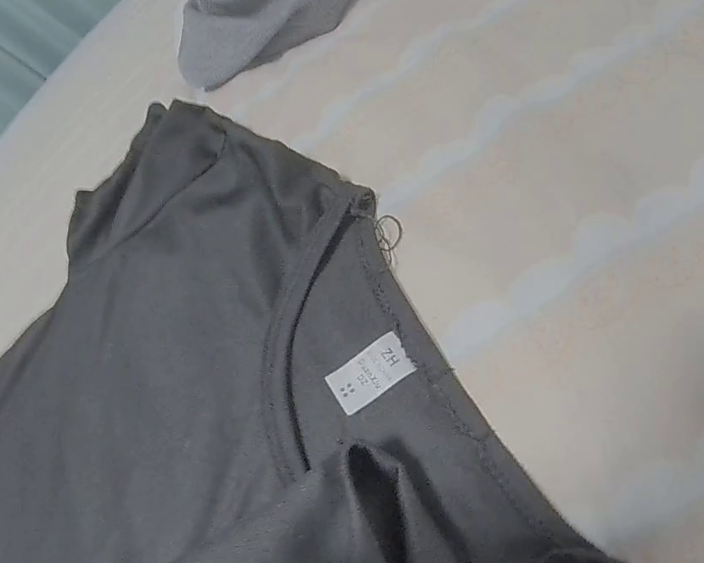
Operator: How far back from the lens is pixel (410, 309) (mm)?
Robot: Roughly 177 millimeters from the viewpoint.
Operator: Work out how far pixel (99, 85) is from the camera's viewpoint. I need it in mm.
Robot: Roughly 582 millimeters.
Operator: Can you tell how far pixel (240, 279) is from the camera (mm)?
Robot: Close to 219 millimeters.
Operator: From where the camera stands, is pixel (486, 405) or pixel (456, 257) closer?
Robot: Looks like pixel (486, 405).
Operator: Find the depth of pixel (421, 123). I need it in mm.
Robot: Its depth is about 224 millimeters.
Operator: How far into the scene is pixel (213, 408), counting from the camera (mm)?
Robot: That's 188 millimeters.
